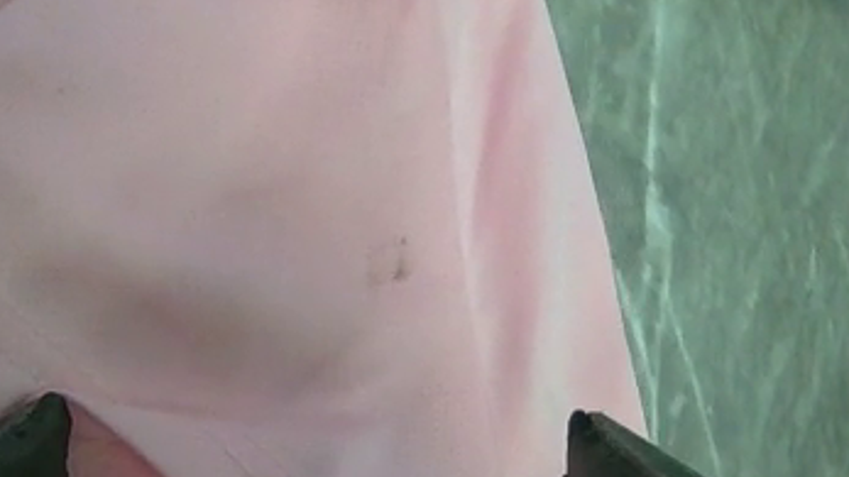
The gap between the jaw tips and the pink t-shirt seen at (231, 187) is about 0.046 m.
